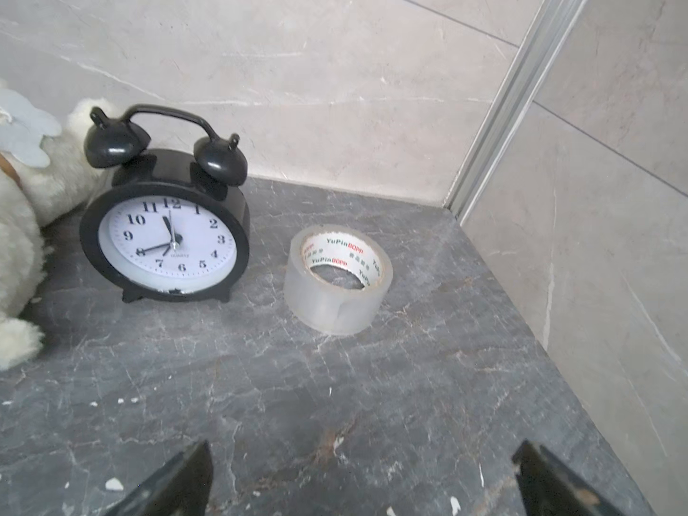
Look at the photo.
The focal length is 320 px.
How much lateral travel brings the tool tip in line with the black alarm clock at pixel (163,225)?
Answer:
Left: 148 mm
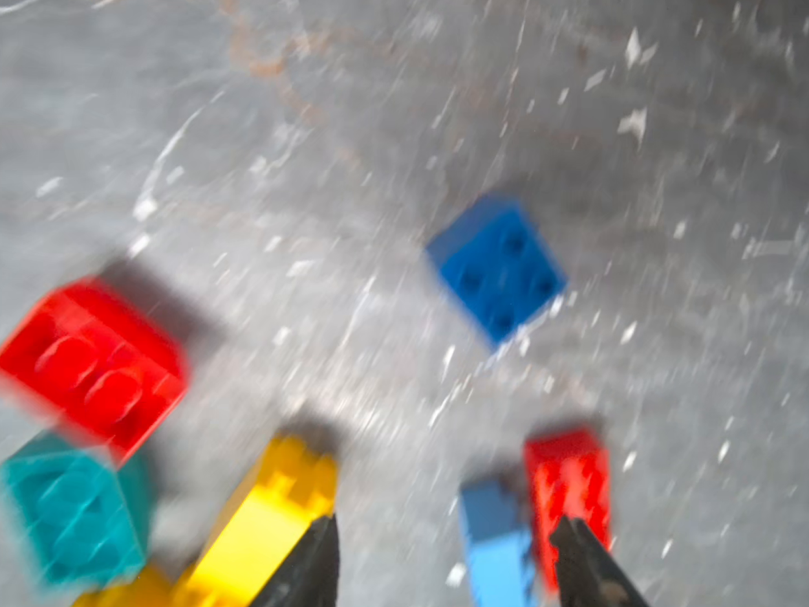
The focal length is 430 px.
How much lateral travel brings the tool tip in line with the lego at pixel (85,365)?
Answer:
Left: 119 mm
